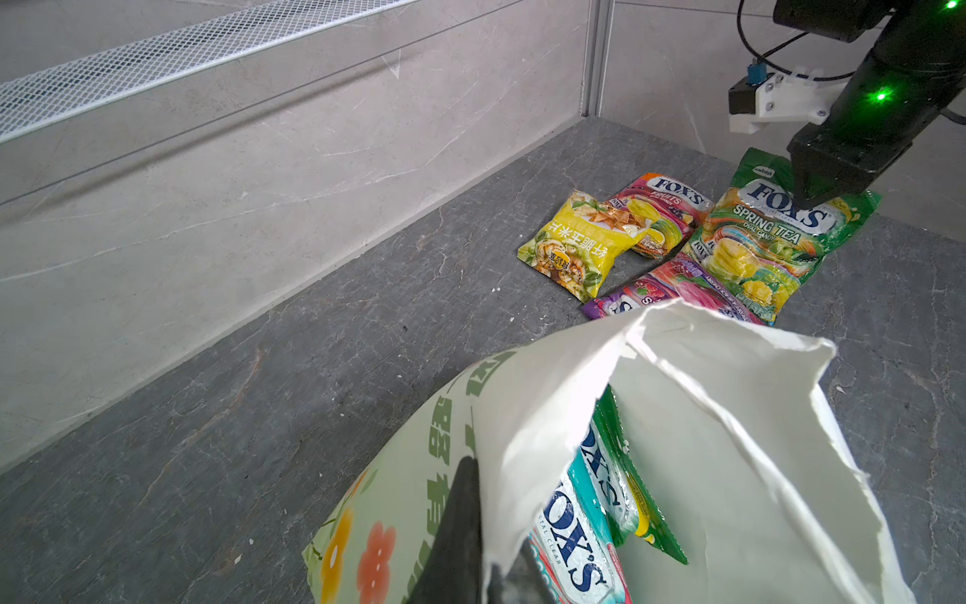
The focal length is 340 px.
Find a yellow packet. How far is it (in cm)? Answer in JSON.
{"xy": [591, 231], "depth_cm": 45.3}
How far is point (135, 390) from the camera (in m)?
0.437
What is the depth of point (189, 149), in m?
0.382
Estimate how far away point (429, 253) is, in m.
0.534
